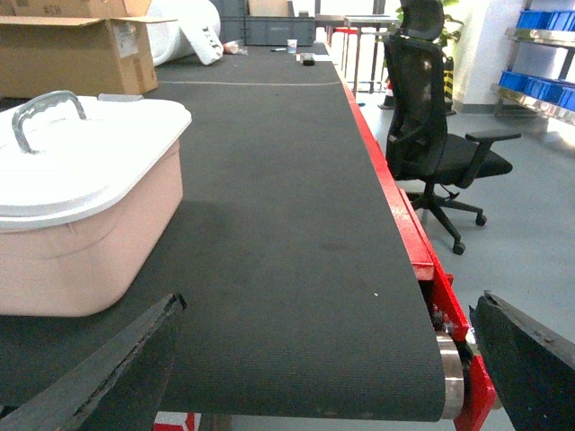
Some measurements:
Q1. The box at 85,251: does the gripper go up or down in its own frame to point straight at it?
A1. Down

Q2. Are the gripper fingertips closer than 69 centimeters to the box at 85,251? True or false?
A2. True

